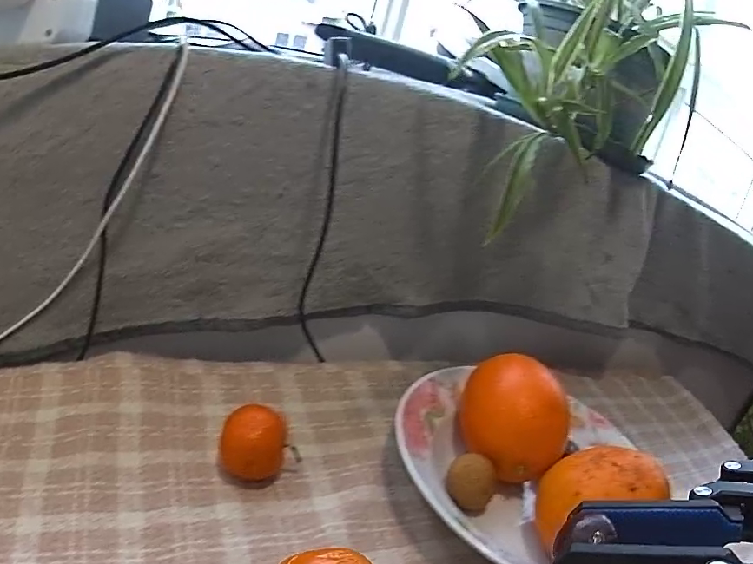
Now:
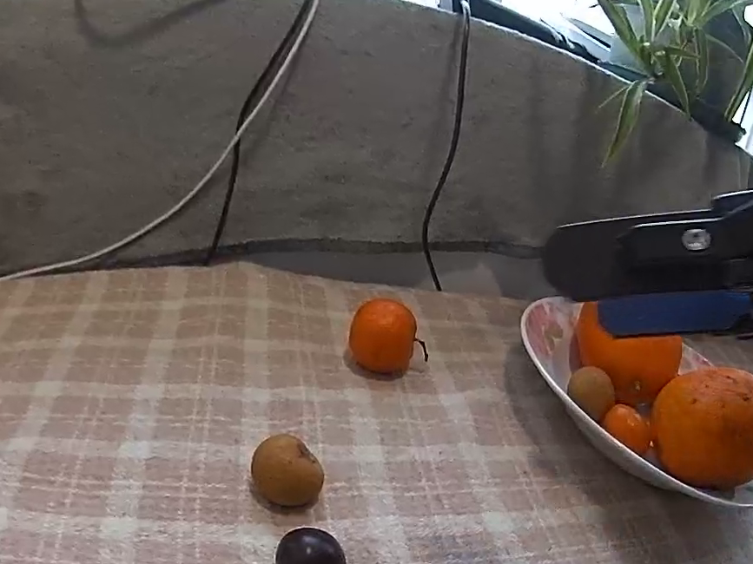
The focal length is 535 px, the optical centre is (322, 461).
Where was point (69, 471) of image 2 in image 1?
out of view
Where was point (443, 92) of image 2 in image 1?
[319, 157]
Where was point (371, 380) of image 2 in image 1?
[243, 490]
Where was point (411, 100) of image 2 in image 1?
[284, 169]
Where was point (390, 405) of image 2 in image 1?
[262, 518]
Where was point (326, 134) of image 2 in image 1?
[196, 214]
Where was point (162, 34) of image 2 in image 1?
[21, 119]
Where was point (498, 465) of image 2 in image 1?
out of view
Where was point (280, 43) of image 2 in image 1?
[142, 120]
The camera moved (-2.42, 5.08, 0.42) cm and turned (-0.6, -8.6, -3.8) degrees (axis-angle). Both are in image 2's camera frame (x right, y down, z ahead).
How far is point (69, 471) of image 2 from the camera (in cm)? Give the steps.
In image 1: out of view, so can't triangulate
Estimated depth ≈ 19.0 cm
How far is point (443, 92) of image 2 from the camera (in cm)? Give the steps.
In image 1: (319, 157)
Lens distortion: too large to triangulate
Estimated depth ≈ 27.5 cm
